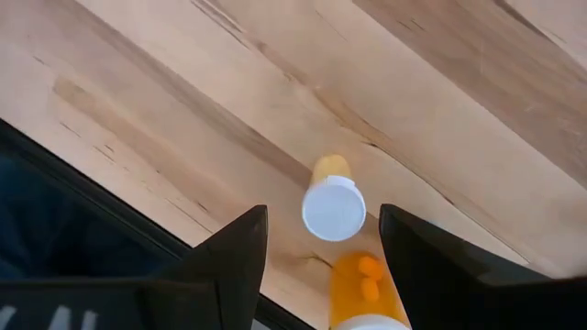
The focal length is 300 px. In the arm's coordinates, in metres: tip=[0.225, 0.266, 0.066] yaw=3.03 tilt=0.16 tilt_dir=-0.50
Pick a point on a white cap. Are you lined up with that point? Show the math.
White cap: at (335, 210)
Spot straight below the gripper: (331, 199)
Gap right in the image ≈ 0.002 m
Gap up in the image ≈ -0.005 m
Image right, in the arm's axes = (cos(yaw), sin(yaw)) = (cos(3.03), sin(3.03)) = (-0.994, 0.111)
Image up, in the arm's axes = (-sin(yaw), cos(yaw)) = (-0.111, -0.994)
Move = gap right × image right + gap up × image up = 0.002 × (-0.994, 0.111) + (-0.005) × (-0.111, -0.994) = (-0.001, 0.005) m
Target = tip + move = (0.225, 0.266) + (-0.001, 0.005) = (0.224, 0.271) m
Length of the move = √((-0.001)² + 0.005²) = 0.005 m
Lined up (within 0.02 m)? 0.005 < 0.02, so yes
